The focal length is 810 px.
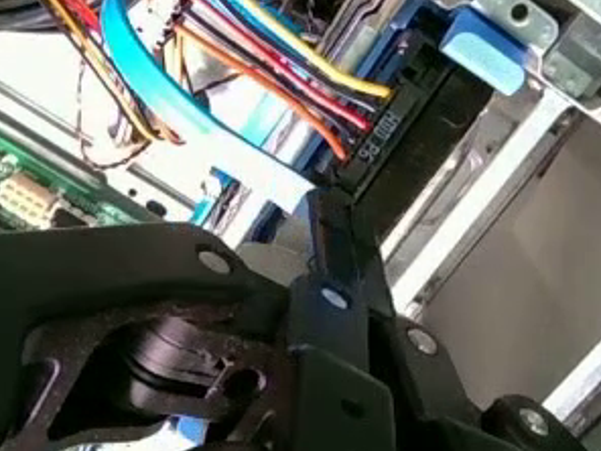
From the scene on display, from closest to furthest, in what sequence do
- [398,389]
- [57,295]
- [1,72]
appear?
[57,295], [398,389], [1,72]

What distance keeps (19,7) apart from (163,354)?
186mm

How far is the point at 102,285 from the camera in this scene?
9.4 centimetres

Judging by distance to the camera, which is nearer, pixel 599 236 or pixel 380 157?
pixel 380 157

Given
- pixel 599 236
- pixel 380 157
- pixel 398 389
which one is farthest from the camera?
pixel 599 236

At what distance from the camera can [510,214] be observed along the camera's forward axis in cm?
32.1

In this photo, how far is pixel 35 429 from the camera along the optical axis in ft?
0.320

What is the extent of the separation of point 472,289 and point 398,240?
0.455 feet

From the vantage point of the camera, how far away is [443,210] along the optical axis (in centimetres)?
18.0

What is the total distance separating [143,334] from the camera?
107 millimetres

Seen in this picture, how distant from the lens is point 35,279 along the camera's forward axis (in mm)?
89

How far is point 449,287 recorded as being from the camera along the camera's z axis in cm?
33.4

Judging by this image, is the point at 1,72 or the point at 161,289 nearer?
the point at 161,289

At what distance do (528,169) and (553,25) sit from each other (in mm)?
175

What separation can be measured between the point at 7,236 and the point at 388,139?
8.9 centimetres

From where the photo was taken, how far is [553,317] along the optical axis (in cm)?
23.9

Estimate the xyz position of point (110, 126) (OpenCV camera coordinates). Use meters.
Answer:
(-0.071, -0.037, 0.303)

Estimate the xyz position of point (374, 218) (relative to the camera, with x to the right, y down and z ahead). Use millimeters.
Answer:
(16, -1, 178)

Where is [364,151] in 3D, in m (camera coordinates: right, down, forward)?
(0.013, -0.014, 0.161)

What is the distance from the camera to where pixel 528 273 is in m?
0.274
